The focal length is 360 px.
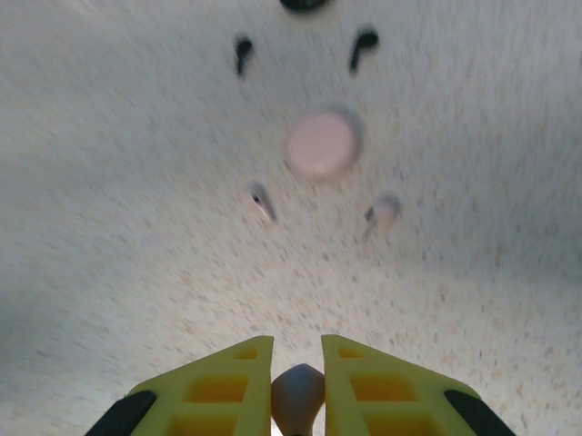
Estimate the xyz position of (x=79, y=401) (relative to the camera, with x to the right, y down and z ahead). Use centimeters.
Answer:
(-17.1, 14.4, 28.3)

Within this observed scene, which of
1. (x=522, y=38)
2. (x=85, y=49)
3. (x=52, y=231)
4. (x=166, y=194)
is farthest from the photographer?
(x=85, y=49)

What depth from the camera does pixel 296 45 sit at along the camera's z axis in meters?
0.281

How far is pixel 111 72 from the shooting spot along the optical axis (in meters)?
0.344

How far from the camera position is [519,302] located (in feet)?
0.658

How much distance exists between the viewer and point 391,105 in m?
0.247

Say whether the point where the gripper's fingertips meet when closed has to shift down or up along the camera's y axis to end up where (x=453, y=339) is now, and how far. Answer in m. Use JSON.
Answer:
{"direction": "down", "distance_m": 0.035}

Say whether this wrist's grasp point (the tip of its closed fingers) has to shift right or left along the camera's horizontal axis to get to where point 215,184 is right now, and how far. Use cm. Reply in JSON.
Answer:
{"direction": "left", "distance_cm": 6.1}

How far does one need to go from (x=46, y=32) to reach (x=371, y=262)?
42.9 centimetres

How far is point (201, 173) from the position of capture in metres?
0.287

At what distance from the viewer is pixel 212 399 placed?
73 millimetres

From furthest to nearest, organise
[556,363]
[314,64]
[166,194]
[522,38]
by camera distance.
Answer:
[166,194] > [314,64] > [522,38] > [556,363]

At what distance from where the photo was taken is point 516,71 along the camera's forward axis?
0.225 metres

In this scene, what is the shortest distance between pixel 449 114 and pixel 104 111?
0.995 ft

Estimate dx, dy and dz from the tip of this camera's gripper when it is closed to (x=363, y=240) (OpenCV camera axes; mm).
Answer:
(45, -22, 142)

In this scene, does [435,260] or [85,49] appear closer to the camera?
[435,260]

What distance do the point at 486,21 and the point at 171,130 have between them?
0.822ft

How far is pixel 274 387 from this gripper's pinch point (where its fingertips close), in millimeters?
11

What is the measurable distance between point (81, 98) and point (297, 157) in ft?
0.827

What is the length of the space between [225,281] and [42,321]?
185 millimetres

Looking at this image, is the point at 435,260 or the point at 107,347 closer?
the point at 435,260

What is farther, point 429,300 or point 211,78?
point 211,78

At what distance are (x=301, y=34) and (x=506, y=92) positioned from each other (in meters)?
0.156

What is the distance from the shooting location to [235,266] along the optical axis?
0.857 feet

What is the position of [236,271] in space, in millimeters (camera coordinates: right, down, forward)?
(-40, 36, 260)

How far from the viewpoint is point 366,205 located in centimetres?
24.0

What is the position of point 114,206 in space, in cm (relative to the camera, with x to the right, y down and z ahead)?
(-15.6, -1.3, 31.0)
